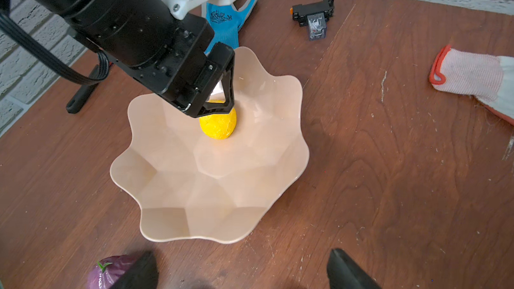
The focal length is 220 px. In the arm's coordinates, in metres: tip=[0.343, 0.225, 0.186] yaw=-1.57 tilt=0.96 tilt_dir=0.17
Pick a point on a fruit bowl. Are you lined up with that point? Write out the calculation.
Fruit bowl: pixel (204, 185)
Going straight down, the gripper lands at: (276, 257)
Gap right in the image ≈ -0.093 m
Gap up in the image ≈ 0.085 m
Image right, in the arm's axes = (cos(yaw), sin(yaw)) = (cos(-1.57), sin(-1.57)) = (0.001, -1.000)
Image up, in the arm's axes = (-sin(yaw), cos(yaw)) = (1.000, 0.001)
Move = gap right × image right + gap up × image up = -0.093 × (0.001, -1.000) + 0.085 × (1.000, 0.001) = (0.085, 0.093) m
Target = tip + move = (0.343, 0.225) + (0.085, 0.093) = (0.428, 0.318) m
Distance to move = √(0.085² + 0.093²) = 0.126 m
Lined up (within 0.02 m)? 0.126 ≥ 0.02, so no
